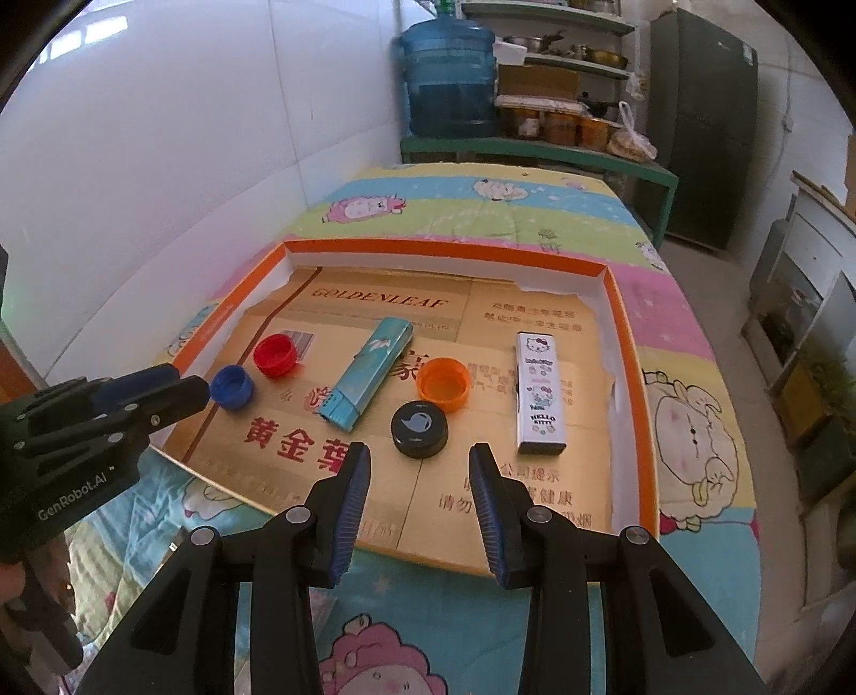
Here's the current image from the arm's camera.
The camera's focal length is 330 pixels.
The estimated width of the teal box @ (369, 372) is 22mm.
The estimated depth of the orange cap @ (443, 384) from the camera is 190mm.
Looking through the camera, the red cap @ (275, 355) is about 215mm away.
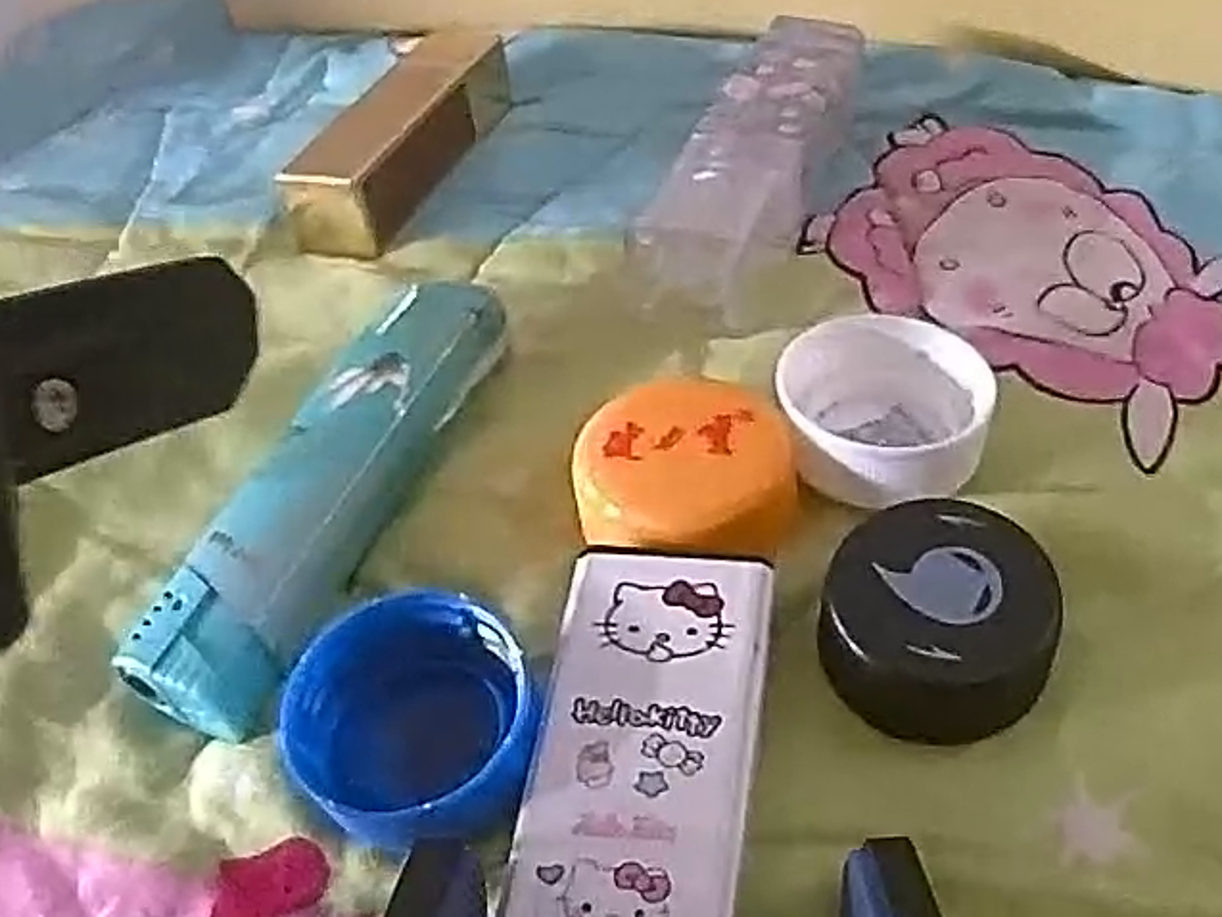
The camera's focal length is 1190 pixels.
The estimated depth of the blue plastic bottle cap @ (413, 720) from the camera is 140mm.
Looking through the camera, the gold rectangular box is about 207mm away.
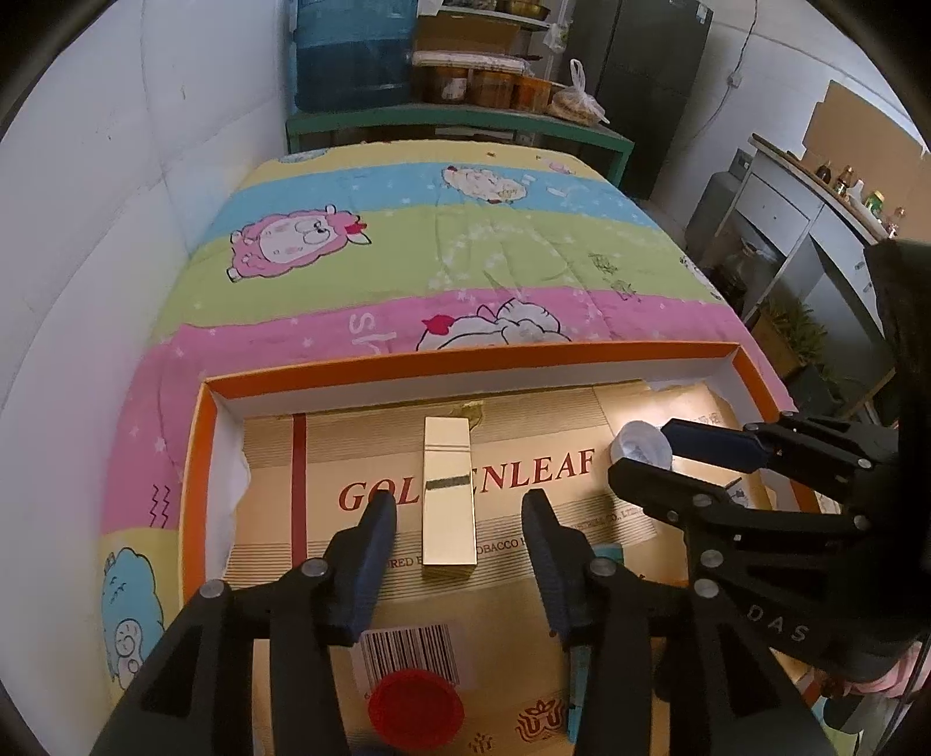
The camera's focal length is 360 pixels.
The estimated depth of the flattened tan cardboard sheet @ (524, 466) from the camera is 152mm.
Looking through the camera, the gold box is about 122mm away.
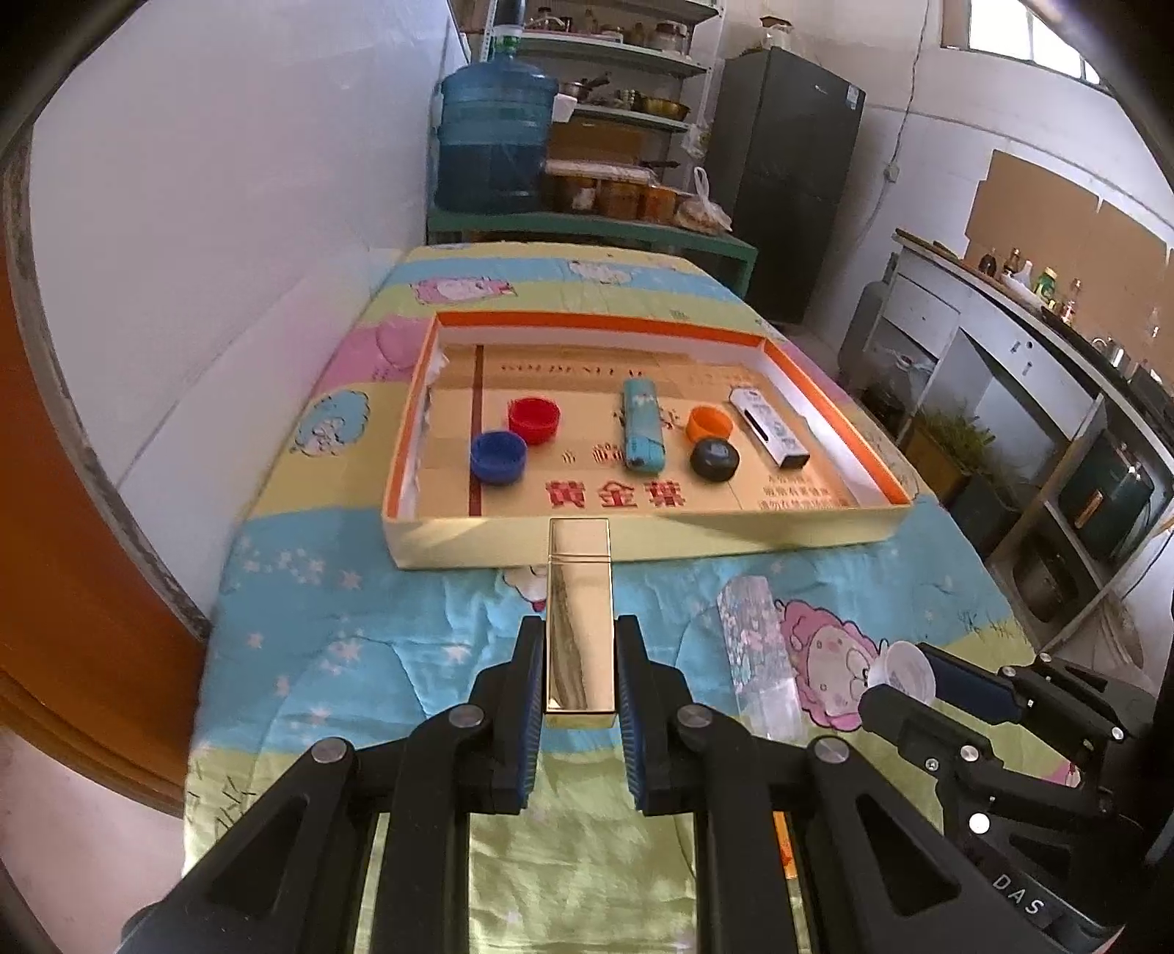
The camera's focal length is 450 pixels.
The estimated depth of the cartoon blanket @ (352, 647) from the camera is 163mm.
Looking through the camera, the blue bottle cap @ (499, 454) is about 239mm away.
